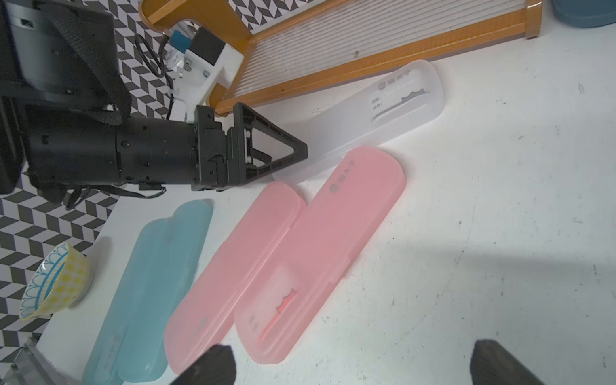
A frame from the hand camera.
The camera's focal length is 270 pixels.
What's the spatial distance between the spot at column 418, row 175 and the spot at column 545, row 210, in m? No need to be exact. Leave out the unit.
0.09
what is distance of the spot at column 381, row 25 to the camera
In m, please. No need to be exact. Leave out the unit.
0.34
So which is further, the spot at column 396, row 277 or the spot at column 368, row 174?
spot at column 368, row 174
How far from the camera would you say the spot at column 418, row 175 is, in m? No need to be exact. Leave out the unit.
0.24
